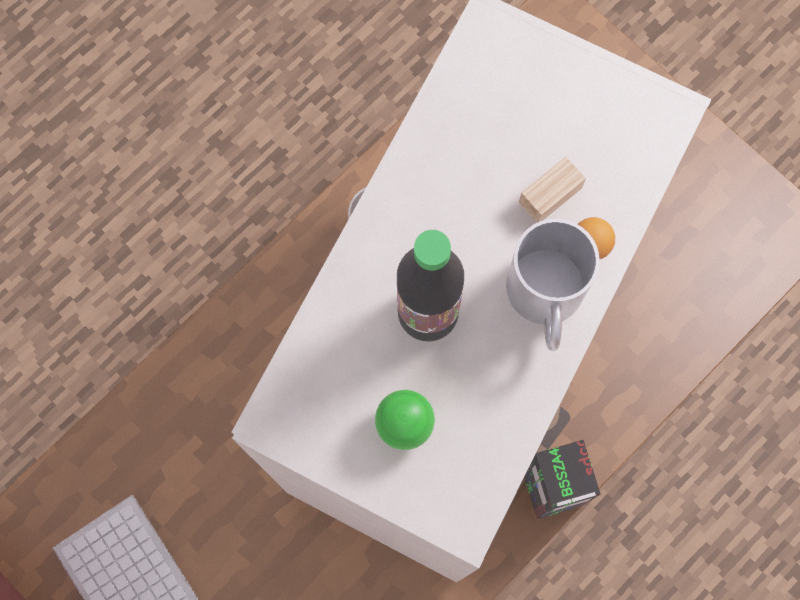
Along the camera's viewing axis, the surface at (2,143) is 2.72 m out.
From the viewpoint of this photo, the surface at (237,267) is 2.65 m away.
The z-distance from the camera to the mug near (552,272) is 1.28 m.
Depth comparison of the surface at (623,410) and the block near (552,190): the farther is the surface at (623,410).
Between the bottle near (429,287) and the surface at (567,202), the more distant from the lens is the surface at (567,202).
The distance between the camera and the ball near (404,419) comes out to 1.19 m.
